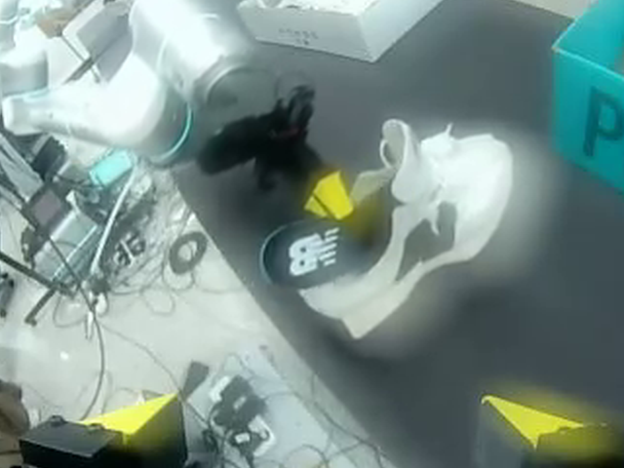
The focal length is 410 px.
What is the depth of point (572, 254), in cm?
39.7
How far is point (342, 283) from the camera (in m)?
0.391
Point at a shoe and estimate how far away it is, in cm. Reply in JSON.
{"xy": [447, 186], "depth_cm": 40.2}
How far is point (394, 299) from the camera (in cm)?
42.6
